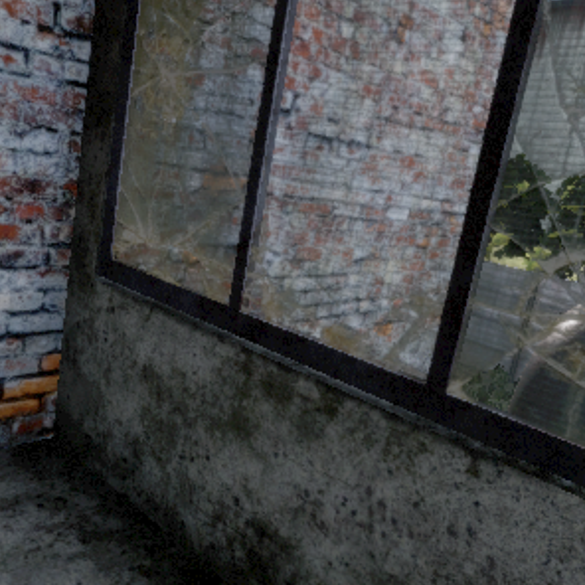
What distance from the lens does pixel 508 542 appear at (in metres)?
1.50

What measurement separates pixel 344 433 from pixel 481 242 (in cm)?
64

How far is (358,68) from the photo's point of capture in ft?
12.5

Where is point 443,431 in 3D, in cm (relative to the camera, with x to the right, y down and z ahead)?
(36, 34, 162)

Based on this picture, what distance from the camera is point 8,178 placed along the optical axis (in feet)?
7.66

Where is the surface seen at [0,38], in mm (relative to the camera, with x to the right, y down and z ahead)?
(-1062, -922, 2183)

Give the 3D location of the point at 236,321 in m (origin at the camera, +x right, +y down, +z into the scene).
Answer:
(-0.19, 0.09, 2.03)

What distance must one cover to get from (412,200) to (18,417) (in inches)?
123

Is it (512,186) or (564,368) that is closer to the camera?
(564,368)

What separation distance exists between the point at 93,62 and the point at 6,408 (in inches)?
58.5

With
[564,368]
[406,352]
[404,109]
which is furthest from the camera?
[406,352]

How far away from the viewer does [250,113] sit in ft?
10.6

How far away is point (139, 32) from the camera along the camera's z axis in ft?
7.57

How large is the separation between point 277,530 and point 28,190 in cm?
158

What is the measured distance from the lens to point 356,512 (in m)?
1.76

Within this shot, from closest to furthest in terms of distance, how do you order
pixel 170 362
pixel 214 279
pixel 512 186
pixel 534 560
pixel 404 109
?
pixel 534 560 → pixel 170 362 → pixel 214 279 → pixel 404 109 → pixel 512 186

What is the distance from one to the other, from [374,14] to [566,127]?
3423 inches

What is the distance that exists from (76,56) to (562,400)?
390 cm

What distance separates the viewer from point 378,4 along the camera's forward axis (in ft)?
12.5

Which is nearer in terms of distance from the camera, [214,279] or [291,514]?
[291,514]

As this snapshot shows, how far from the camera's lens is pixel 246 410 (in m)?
2.01

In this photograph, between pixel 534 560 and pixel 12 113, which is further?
pixel 12 113

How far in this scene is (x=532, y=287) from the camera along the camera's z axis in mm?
21472
